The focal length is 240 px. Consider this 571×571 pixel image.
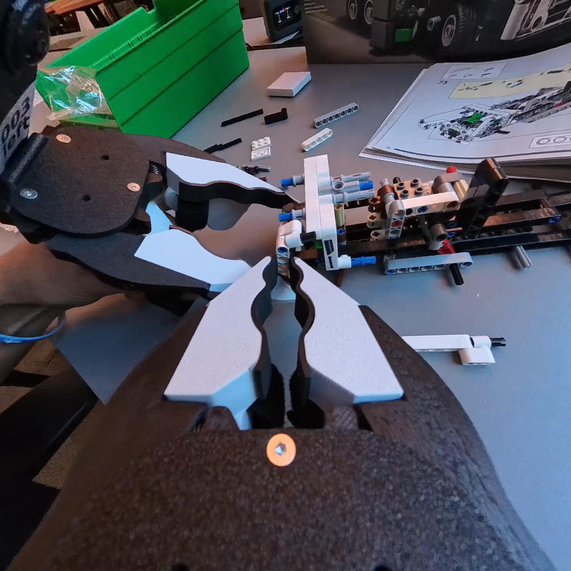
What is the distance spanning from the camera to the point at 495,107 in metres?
0.226

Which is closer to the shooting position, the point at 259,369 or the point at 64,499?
the point at 64,499

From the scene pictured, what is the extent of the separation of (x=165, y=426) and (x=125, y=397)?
1.6 cm

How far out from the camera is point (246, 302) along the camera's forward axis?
97 mm

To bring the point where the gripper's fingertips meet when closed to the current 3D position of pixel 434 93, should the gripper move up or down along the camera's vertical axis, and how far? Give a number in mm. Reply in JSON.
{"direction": "up", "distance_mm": 198}

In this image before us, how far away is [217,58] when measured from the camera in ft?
1.267

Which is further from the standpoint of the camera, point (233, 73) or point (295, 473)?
point (233, 73)

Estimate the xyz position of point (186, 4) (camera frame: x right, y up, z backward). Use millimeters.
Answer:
(-173, 493, -421)

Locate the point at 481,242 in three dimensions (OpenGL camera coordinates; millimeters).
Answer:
(132, 29, -161)

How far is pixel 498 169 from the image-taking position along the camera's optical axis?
11.1 centimetres

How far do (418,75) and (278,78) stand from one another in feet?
0.708

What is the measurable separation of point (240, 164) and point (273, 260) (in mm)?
220

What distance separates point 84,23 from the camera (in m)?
3.034

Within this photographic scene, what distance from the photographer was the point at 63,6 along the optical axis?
96.27 inches

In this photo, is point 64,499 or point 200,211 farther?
point 200,211

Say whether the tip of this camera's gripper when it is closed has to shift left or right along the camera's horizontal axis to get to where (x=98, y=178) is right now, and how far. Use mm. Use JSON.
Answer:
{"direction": "left", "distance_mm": 98}

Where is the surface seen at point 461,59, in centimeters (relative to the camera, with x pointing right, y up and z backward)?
(21.0, 27.0, -28.6)

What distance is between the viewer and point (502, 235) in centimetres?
15.7

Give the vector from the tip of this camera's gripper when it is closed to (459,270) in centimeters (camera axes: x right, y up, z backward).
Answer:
(12.1, -0.5, -1.3)

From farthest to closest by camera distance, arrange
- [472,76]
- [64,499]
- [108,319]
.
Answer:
[472,76] > [108,319] > [64,499]

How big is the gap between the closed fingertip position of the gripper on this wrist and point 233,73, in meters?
0.457

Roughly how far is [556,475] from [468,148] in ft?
0.768

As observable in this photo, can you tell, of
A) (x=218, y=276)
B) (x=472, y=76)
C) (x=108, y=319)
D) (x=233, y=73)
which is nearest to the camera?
(x=218, y=276)

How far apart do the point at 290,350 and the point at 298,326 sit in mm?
18

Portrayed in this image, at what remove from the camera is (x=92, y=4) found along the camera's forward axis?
2249 millimetres

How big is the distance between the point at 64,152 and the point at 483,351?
0.818 feet

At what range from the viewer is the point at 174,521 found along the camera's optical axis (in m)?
0.041
